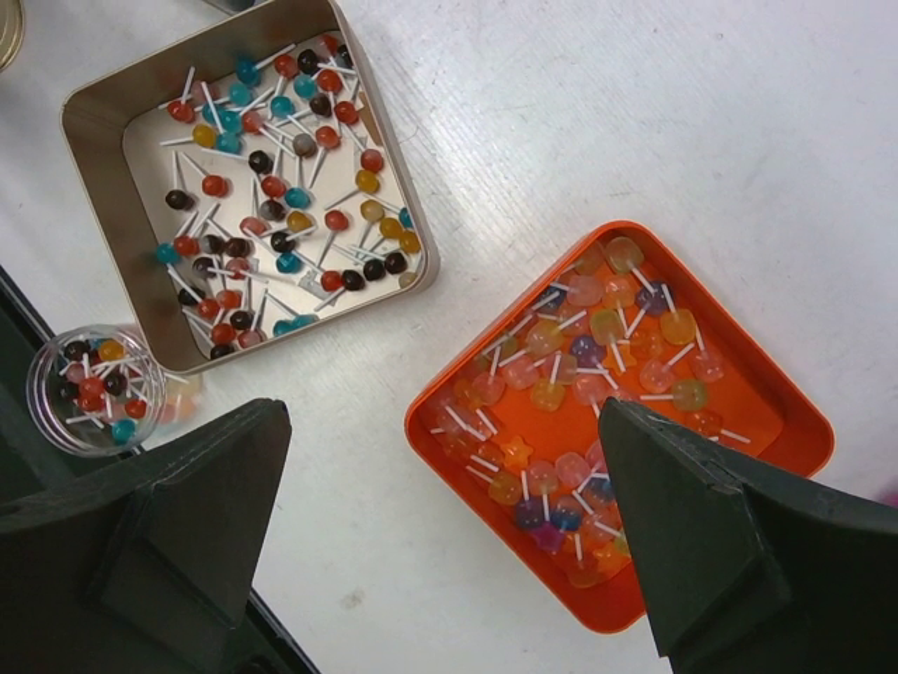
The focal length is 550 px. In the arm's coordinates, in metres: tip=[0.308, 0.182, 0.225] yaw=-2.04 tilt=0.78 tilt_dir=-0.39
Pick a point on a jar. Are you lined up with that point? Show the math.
Jar: pixel (91, 389)
Spot straight below the gripper: (467, 331)
Offset right in the image ≈ -0.244 m
Offset up in the image ≈ -0.037 m
Image right, in the arm's axes = (cos(yaw), sin(yaw)) = (cos(-2.04), sin(-2.04)) = (-0.452, -0.892)
Image up, in the arm's axes = (-sin(yaw), cos(yaw)) = (0.892, -0.452)
Move = offset right × image right + offset up × image up = -0.244 × (-0.452, -0.892) + (-0.037) × (0.892, -0.452) = (0.077, 0.234) m
Goal = tip + move = (0.308, 0.182) + (0.077, 0.234) = (0.385, 0.416) m
Distance to move = √(0.077² + 0.234²) = 0.246 m
Lined up (within 0.02 m)? 0.246 ≥ 0.02, so no
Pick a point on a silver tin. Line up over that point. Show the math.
Silver tin: pixel (89, 129)
Spot straight below the gripper: (467, 331)
Offset right in the image ≈ -0.242 m
Offset up in the image ≈ 0.130 m
Image right, in the arm's axes = (cos(yaw), sin(yaw)) = (cos(-2.04), sin(-2.04)) = (-0.452, -0.892)
Image up, in the arm's axes = (-sin(yaw), cos(yaw)) = (0.892, -0.452)
Move = offset right × image right + offset up × image up = -0.242 × (-0.452, -0.892) + 0.130 × (0.892, -0.452) = (0.225, 0.157) m
Goal = tip + move = (0.308, 0.182) + (0.225, 0.157) = (0.533, 0.339) m
Distance to move = √(0.225² + 0.157²) = 0.274 m
Lined up before the move (within 0.02 m)? 0.274 ≥ 0.02, so no
